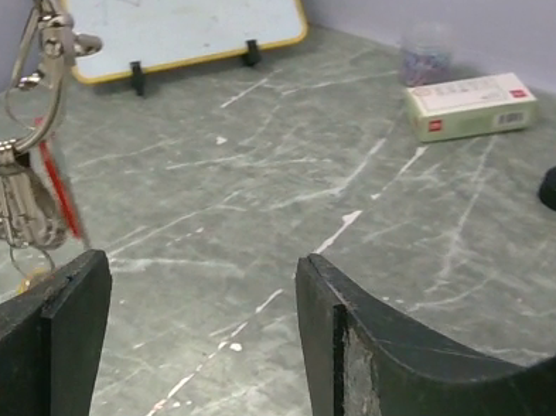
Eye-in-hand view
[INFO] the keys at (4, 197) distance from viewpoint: 17.5cm.
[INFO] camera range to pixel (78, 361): 11.6cm.
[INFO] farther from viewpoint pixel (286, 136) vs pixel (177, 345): Pixel (286, 136).
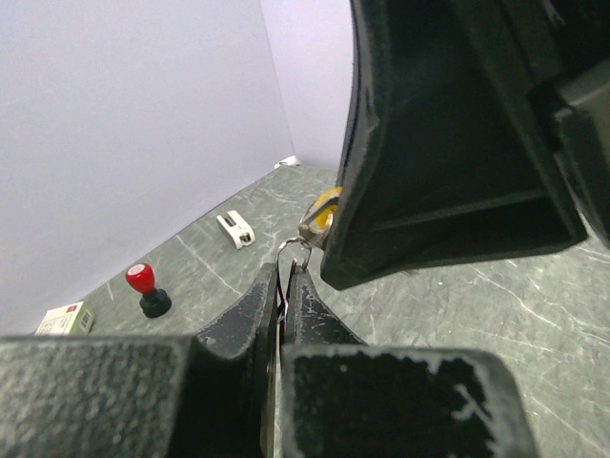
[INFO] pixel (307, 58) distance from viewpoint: 78.9cm.
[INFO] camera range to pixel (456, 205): 9.9cm.
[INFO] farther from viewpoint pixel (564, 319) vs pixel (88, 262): Pixel (88, 262).
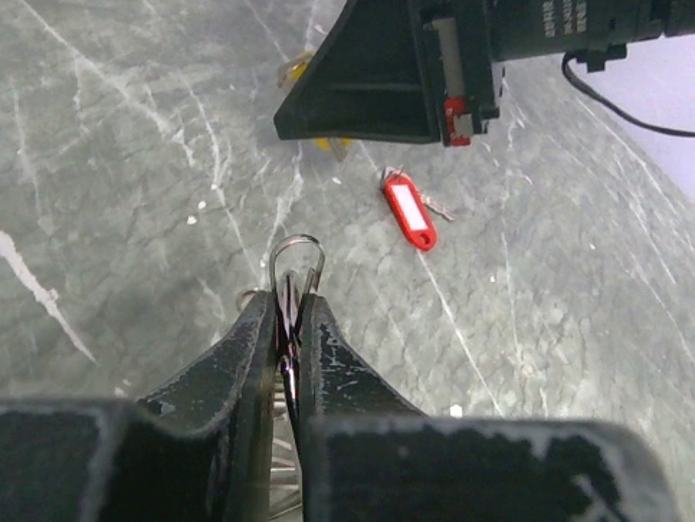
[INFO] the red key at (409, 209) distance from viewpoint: 31.6cm.
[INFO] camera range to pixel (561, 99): 56.3cm.
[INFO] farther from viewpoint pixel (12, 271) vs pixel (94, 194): Pixel (94, 194).
